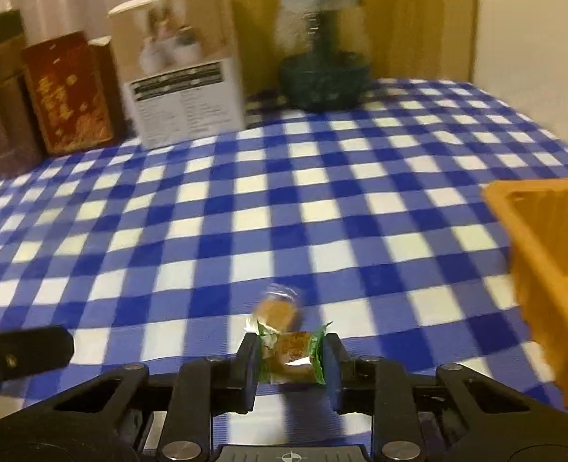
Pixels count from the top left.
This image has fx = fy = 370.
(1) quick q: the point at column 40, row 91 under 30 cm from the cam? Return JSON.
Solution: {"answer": false}
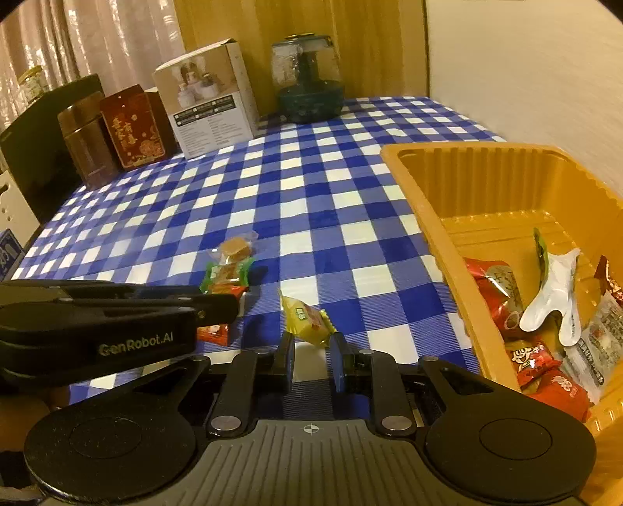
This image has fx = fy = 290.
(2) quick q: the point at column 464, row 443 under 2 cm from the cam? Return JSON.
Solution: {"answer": false}
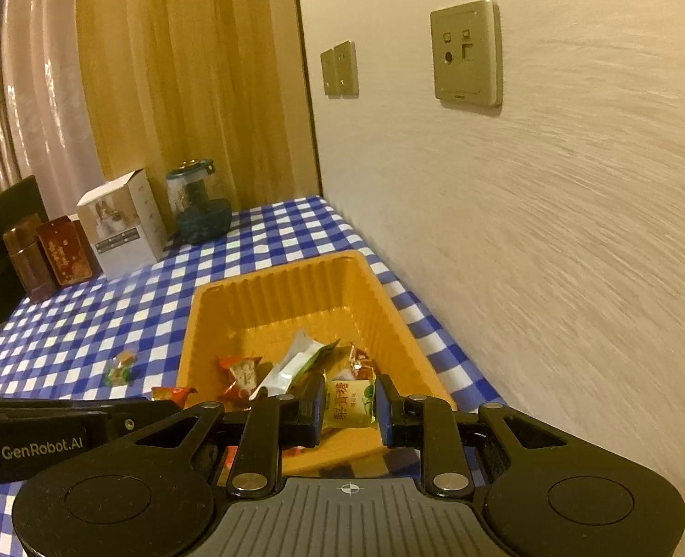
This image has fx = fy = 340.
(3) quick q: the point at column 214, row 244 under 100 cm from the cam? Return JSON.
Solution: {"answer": true}
